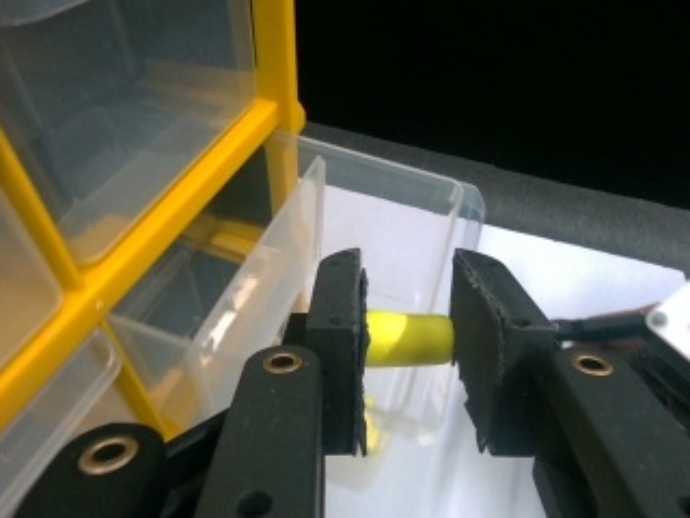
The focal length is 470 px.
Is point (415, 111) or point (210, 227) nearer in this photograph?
point (210, 227)

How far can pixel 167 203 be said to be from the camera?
161mm

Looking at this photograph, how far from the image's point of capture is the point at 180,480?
0.064 meters

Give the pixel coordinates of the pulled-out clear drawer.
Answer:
[384, 229]

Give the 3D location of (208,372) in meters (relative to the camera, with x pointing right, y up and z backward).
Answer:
(-0.045, -0.037, -0.155)

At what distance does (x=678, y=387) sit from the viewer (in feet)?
0.736

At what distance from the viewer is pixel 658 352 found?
219 millimetres

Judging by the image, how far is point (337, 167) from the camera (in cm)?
21.8

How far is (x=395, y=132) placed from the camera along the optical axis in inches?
59.37

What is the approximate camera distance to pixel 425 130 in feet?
4.825

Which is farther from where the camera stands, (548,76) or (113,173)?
(548,76)

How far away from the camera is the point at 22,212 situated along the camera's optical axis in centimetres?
11.0

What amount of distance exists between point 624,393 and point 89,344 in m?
0.137

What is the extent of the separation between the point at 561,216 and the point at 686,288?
4.231 feet

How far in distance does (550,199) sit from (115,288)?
4.913ft

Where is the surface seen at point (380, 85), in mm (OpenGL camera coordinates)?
(110, 528, -1413)

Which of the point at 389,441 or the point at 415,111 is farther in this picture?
the point at 415,111

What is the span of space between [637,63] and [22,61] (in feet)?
4.573
